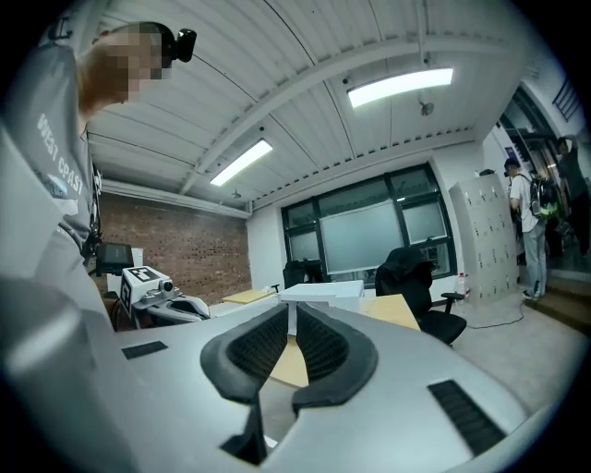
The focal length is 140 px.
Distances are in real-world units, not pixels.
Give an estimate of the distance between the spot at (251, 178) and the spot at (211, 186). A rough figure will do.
0.93 metres.
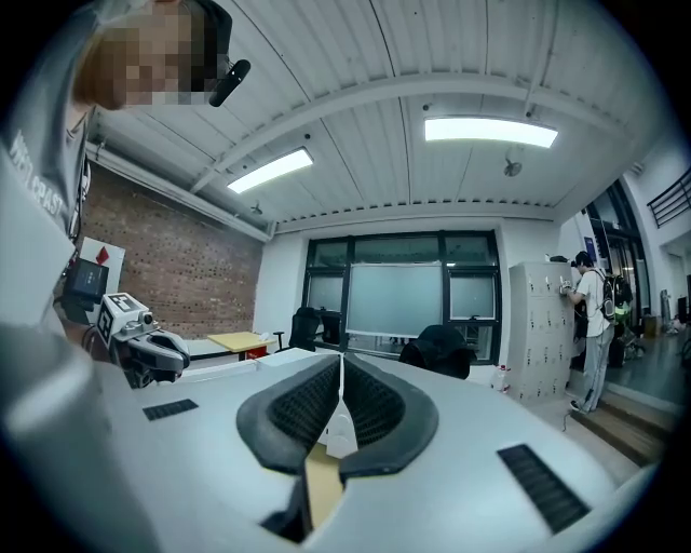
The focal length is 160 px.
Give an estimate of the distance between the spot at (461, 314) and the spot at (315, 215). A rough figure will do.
3.24 metres.
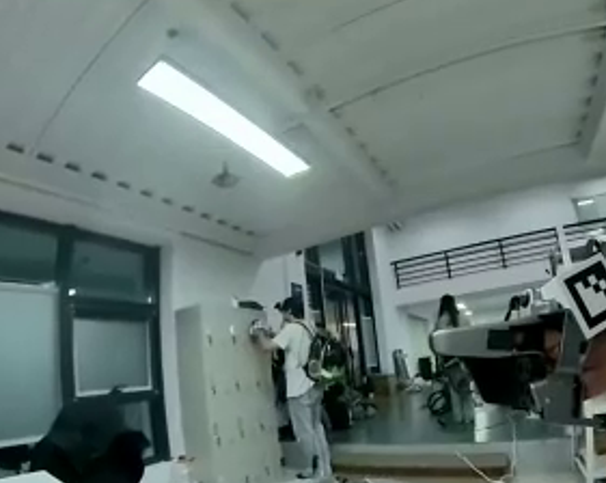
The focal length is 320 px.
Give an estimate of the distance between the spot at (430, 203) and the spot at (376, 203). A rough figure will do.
0.60 metres.
